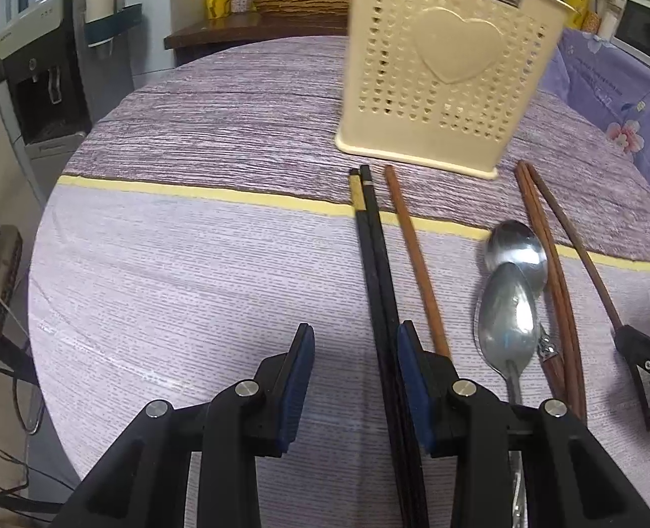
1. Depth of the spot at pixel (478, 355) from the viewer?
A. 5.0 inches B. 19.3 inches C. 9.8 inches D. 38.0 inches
A. 5.0 inches
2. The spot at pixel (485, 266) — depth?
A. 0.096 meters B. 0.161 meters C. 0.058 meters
B. 0.161 meters
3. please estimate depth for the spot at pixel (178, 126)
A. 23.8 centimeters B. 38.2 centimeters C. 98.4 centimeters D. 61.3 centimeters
A. 23.8 centimeters
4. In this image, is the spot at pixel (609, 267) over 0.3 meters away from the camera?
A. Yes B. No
B. No
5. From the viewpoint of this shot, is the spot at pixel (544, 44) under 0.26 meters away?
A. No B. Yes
B. Yes
